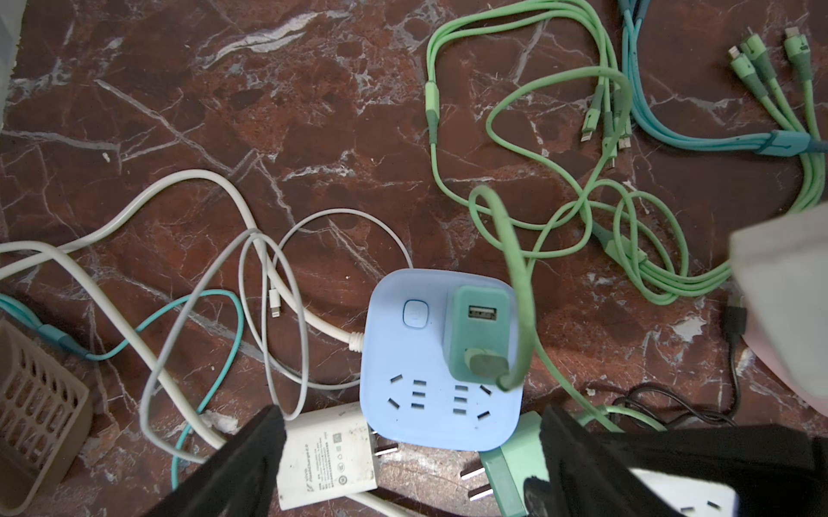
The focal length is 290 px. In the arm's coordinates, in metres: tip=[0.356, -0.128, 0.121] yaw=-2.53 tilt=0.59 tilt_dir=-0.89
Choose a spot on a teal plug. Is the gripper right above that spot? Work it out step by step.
Teal plug: pixel (478, 309)
Going straight down, the gripper lands at: (416, 364)
Error right in the picture: about 0.030 m
Error up in the picture: about 0.033 m
Picture right, in the arm's axes = (cos(yaw), sin(yaw)) = (cos(-2.53), sin(-2.53)) = (-0.819, -0.574)
Picture up, in the arm's axes = (-sin(yaw), cos(yaw)) = (0.574, -0.819)
Move = error right * picture right + error up * picture up = 0.030 * (-0.819, -0.574) + 0.033 * (0.574, -0.819) = (-0.006, -0.044) m
Goal = tip + move = (0.356, -0.128) + (-0.006, -0.044) = (0.350, -0.172) m
Distance to move = sqrt((-0.006)^2 + (-0.044)^2) = 0.044 m
Lined up (within 0.02 m)? 0.044 >= 0.02, so no
